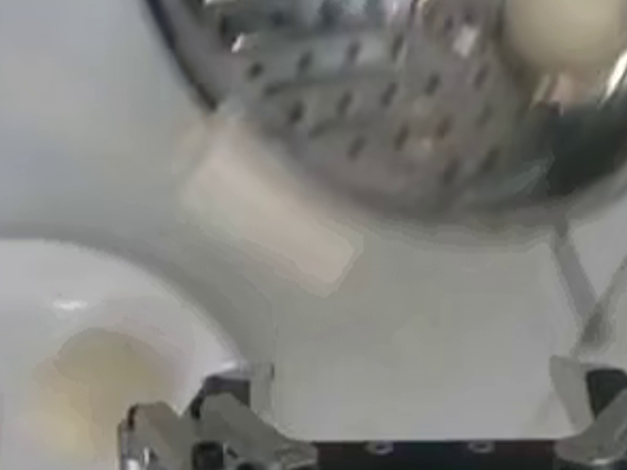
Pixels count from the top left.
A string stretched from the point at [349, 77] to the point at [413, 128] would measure 45 mm.
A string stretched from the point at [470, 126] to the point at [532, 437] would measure 321 mm.
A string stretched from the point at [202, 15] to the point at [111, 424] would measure 286 mm.
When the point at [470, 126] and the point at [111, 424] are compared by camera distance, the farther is the point at [111, 424].
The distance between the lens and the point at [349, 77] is 360 mm.
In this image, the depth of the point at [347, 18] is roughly 353 mm.
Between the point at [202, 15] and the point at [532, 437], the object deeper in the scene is the point at [532, 437].
